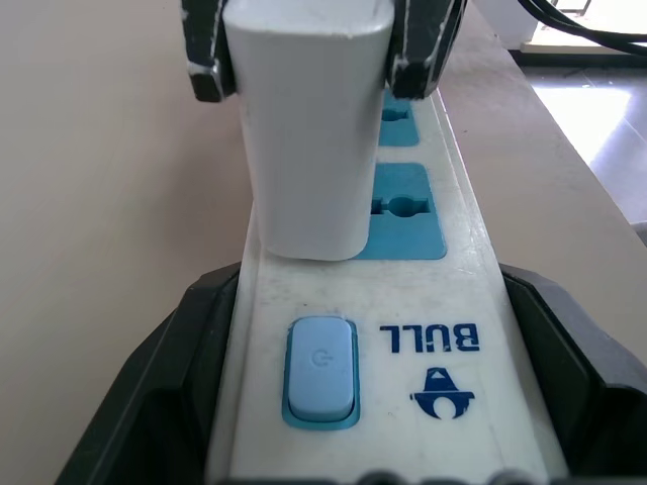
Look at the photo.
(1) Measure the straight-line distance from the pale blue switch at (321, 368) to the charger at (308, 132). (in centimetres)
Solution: ~4.2 cm
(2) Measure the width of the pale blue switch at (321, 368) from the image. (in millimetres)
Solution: ~12 mm
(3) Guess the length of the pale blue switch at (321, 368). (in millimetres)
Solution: ~19 mm
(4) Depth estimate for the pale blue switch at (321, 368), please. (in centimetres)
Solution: ~7.3 cm
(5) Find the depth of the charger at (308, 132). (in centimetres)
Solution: ~6.7 cm
